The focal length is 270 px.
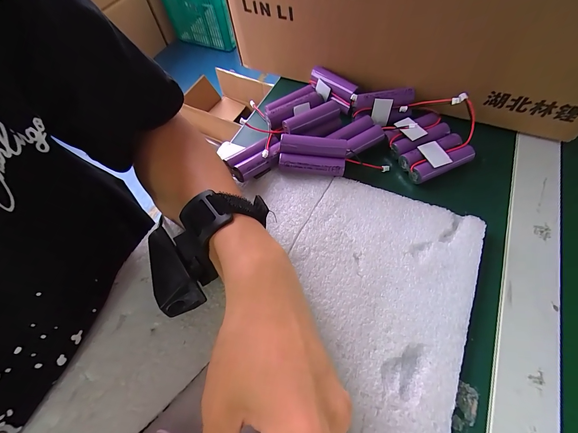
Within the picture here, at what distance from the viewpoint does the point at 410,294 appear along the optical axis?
210 mm

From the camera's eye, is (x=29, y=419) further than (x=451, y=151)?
No

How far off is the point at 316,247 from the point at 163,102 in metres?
0.18

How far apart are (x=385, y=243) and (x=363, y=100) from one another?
167mm

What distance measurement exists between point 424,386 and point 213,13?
76.56 inches

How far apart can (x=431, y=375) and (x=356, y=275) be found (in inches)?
3.29

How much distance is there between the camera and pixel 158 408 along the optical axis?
177mm

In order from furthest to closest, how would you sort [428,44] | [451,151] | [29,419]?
[428,44] → [451,151] → [29,419]

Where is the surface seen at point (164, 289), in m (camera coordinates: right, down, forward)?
(-0.087, 0.051, 0.186)

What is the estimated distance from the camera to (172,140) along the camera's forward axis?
0.783 feet

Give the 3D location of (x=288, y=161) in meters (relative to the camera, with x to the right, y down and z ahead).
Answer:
(0.000, -0.055, 0.267)

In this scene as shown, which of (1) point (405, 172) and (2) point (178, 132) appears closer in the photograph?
(2) point (178, 132)

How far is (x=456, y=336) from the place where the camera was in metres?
0.19

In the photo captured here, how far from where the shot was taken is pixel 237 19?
1.092 ft

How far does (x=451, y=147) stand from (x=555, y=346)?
0.619 feet

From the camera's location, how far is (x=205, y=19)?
1.61m

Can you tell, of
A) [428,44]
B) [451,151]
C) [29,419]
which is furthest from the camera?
[428,44]

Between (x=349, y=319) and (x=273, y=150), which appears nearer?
(x=349, y=319)

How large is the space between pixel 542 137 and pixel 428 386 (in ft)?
0.96

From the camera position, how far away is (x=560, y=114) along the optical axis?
10.33 inches

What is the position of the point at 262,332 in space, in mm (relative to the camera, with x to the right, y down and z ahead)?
(-14, 62, 142)

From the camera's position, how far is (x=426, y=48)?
30.4cm

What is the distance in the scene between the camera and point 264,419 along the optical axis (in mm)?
126
